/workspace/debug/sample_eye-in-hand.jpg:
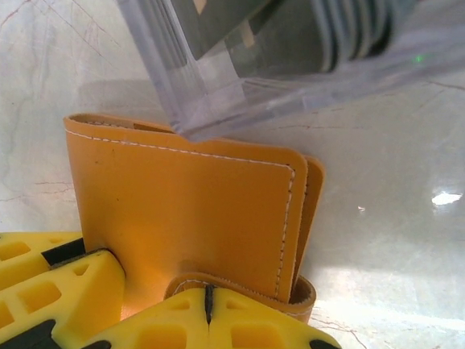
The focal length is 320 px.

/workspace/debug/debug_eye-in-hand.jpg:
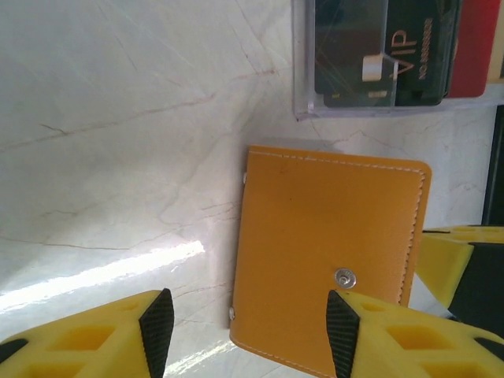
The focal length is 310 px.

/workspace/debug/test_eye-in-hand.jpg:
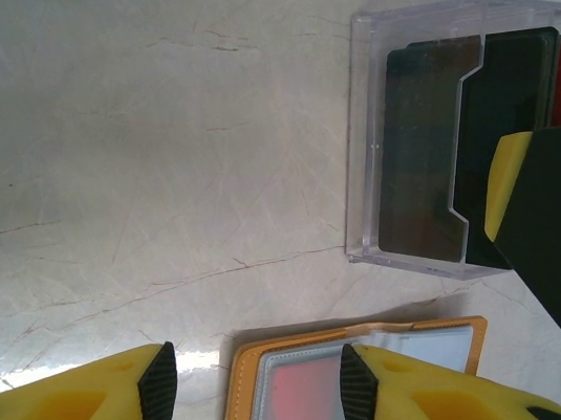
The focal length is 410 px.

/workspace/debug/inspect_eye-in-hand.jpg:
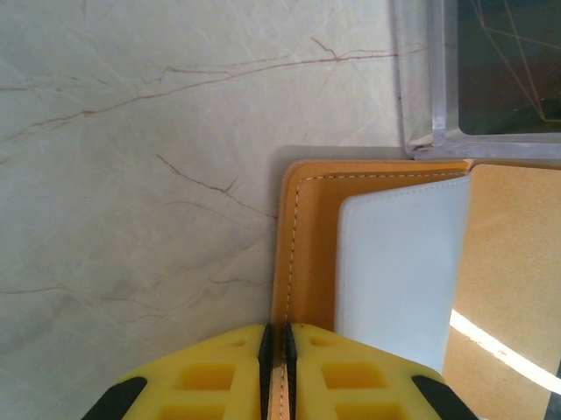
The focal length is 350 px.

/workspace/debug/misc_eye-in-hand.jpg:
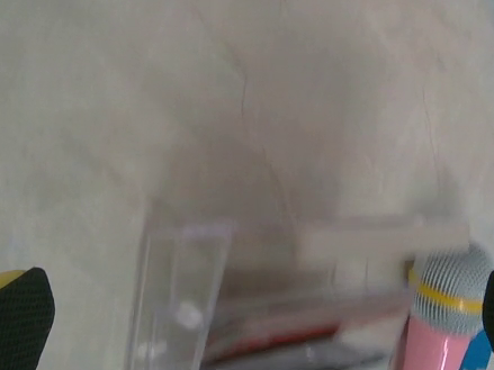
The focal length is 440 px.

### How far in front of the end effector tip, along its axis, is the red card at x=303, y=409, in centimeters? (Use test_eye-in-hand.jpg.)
5.2 centimeters forward.

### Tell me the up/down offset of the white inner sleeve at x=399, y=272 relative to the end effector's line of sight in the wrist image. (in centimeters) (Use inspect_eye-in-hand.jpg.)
Jog 1.5 centimeters up.

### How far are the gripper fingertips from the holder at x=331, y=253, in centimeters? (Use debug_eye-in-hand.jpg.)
5.5 centimeters, roughly.

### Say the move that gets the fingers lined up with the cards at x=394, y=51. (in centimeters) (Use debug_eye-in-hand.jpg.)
Adjust 6.7 centimeters to the right and 6.8 centimeters up.

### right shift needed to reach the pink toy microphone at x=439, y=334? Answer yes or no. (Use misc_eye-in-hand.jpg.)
yes

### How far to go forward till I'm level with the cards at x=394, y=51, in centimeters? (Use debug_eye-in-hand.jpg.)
About 8.6 centimeters along the axis.

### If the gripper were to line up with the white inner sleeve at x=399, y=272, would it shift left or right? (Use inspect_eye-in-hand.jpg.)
I'm going with right.

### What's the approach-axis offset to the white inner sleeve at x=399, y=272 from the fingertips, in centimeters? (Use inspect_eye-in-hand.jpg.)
1.0 centimeters more.

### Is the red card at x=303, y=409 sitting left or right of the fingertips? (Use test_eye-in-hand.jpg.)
Going by the photo, right.

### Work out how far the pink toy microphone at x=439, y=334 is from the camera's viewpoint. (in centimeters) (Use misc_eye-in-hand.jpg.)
Somewhere near 24.6 centimeters.

